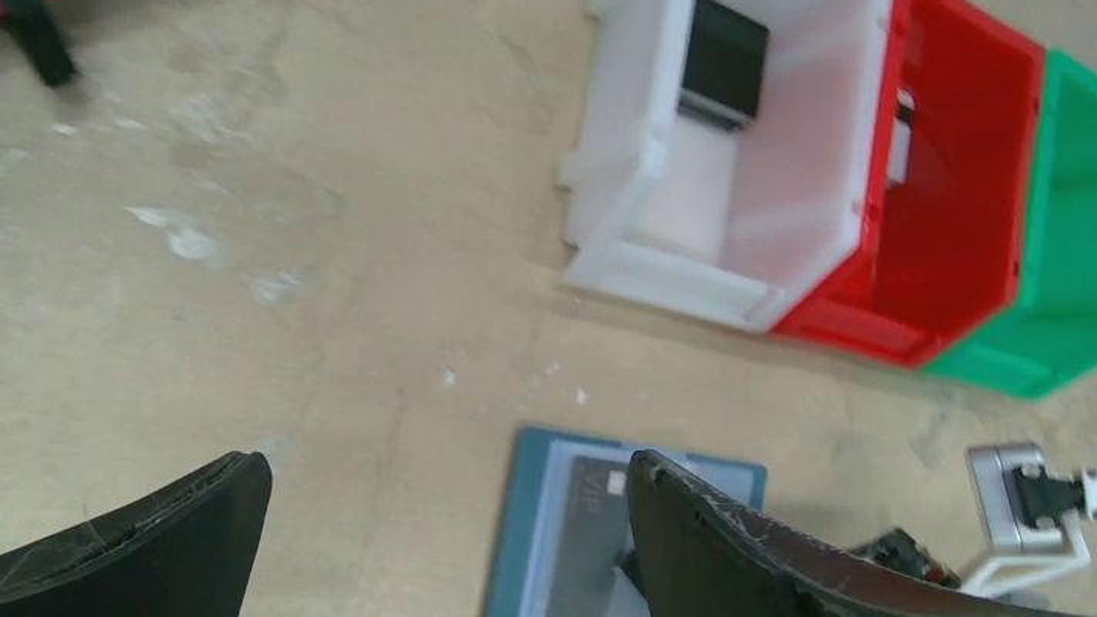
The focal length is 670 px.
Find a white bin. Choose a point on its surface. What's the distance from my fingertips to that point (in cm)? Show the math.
Where the fingertips would meet: pixel (444, 465), depth ≈ 14.8 cm
White bin: pixel (716, 215), depth ≈ 36.5 cm
Ahead = object depth - fingertip depth = 36.5 - 14.8 = 21.7 cm
Right of the fingertips ≈ 13.9 cm
Down from the fingertips ≈ -10.1 cm
Total distance = sqrt(ahead^2 + right^2 + down^2) = sqrt(21.7^2 + 13.9^2 + (-10.1)^2) = 27.7 cm
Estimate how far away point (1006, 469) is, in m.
0.245
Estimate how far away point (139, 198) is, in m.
0.258
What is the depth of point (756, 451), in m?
0.381
